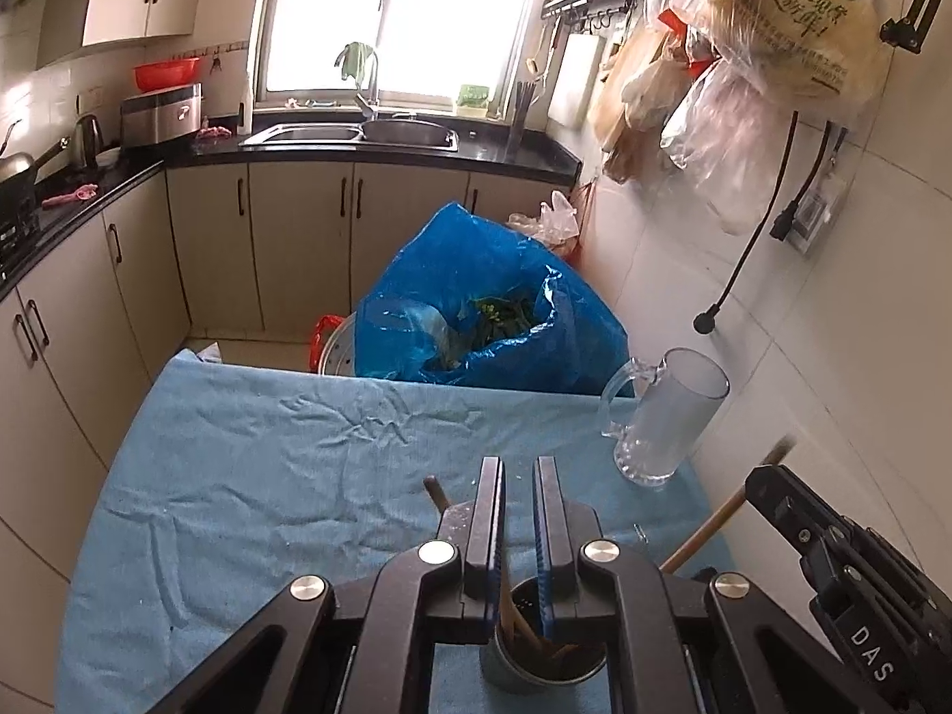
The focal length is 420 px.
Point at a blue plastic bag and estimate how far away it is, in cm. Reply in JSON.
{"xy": [415, 321], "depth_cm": 69.2}
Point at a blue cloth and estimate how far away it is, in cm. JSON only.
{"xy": [244, 482], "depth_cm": 34.5}
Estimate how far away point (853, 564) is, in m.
0.10
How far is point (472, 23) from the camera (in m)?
1.35
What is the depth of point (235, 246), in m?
1.20
